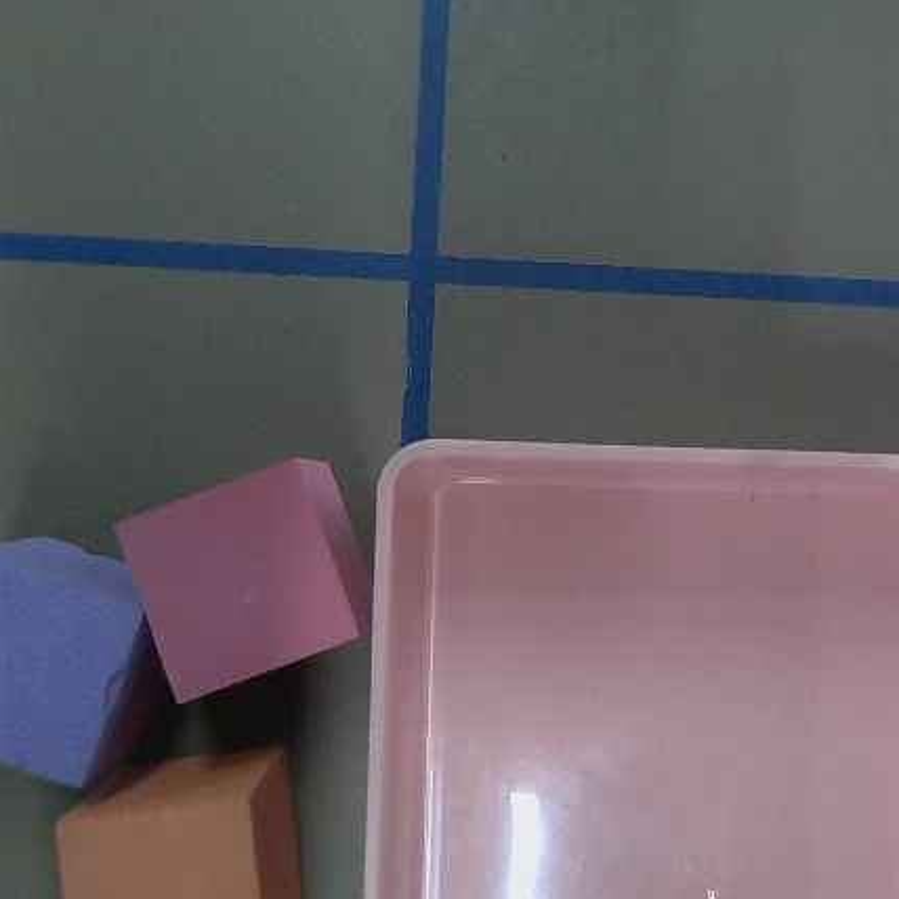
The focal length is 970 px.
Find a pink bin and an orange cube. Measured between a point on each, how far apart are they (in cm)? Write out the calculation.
Pink bin: at (725, 711), depth ≈ 37.0 cm
Orange cube: at (179, 858), depth ≈ 30.4 cm
Gap in the image plane ≈ 18.7 cm
Depth gap = 37.0 - 30.4 = 6.6 cm
Total distance = √(gap in the image plane² + depth gap²) = √(18.7² + 6.6²) = 19.8 cm
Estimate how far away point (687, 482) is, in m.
0.366
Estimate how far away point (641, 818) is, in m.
0.368
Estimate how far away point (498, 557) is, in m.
0.366
